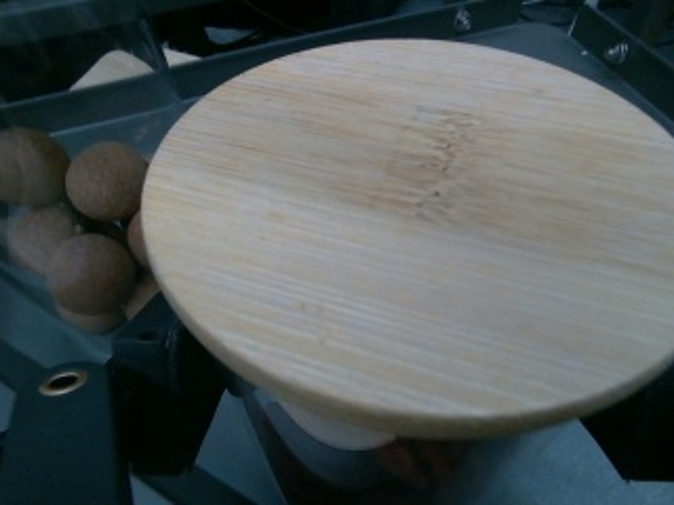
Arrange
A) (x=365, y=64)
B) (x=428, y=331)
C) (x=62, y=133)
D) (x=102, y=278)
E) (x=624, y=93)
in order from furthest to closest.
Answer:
(x=624, y=93) > (x=102, y=278) > (x=62, y=133) > (x=365, y=64) > (x=428, y=331)

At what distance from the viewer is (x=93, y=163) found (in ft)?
0.300

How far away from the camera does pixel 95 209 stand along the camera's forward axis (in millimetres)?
99

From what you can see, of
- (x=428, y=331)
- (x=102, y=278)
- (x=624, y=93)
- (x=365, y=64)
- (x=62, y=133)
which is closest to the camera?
(x=428, y=331)

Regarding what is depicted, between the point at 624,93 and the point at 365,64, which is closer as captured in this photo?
the point at 365,64

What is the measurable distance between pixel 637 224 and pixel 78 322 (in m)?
0.147

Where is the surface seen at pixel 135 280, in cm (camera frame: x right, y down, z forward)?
(-5.8, 0.8, 13.3)

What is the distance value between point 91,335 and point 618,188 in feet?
0.495

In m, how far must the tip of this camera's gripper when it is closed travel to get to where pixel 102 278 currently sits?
0.075

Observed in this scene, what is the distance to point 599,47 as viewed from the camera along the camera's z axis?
0.225 metres

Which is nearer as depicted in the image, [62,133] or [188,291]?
[188,291]

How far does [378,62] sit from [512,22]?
228 mm

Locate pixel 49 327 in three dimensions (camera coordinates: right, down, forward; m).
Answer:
(-0.098, 0.026, 0.157)

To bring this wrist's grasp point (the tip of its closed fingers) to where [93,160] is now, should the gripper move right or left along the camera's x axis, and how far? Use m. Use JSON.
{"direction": "left", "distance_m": 0.059}

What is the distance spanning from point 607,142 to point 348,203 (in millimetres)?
31

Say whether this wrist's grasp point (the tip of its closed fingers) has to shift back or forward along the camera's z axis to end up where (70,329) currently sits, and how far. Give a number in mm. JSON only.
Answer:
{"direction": "forward", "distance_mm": 40}

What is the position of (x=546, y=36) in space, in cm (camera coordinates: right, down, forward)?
(11.3, -11.7, 24.4)

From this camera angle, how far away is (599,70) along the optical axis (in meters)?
0.224

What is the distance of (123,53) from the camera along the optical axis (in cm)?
9.0

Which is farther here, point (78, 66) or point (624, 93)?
point (624, 93)

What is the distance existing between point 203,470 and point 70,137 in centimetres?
9.3

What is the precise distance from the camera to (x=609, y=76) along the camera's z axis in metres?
0.220

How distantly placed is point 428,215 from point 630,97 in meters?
0.222

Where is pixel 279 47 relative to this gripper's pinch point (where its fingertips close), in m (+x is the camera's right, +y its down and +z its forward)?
(-0.039, -0.109, 0.111)

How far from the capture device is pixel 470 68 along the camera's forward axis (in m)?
0.062

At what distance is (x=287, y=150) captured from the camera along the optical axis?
51 millimetres

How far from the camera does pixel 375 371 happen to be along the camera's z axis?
0.111 feet
